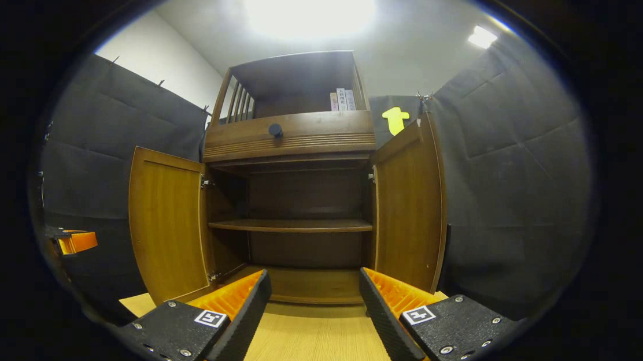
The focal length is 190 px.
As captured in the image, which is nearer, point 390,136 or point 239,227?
point 239,227

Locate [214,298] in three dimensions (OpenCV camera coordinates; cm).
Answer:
(-6.6, 8.2, 7.9)

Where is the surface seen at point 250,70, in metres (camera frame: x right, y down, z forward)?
(-0.335, -0.617, 0.713)

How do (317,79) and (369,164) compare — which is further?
(317,79)

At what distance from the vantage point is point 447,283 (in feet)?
2.187

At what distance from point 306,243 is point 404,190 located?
26.72 inches

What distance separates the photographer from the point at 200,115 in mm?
1256

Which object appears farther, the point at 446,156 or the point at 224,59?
the point at 224,59

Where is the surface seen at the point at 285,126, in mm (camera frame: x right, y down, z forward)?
(-109, -189, 544)

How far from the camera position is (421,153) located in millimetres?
266

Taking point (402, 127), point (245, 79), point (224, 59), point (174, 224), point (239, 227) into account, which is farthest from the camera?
point (224, 59)

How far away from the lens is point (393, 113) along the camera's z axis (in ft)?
4.269

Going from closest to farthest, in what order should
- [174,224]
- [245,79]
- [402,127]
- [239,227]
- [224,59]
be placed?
[174,224] → [239,227] → [245,79] → [402,127] → [224,59]

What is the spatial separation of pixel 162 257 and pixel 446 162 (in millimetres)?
1384

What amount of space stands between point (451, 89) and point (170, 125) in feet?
6.293

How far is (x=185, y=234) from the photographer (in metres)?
0.447

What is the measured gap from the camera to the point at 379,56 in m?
1.522

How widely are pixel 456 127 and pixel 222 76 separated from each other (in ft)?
8.552

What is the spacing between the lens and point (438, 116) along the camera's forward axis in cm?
102.8

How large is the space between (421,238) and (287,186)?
2.322 feet

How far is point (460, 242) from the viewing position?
2.273ft

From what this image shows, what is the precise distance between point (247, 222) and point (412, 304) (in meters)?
0.670

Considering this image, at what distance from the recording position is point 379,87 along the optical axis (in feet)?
4.653
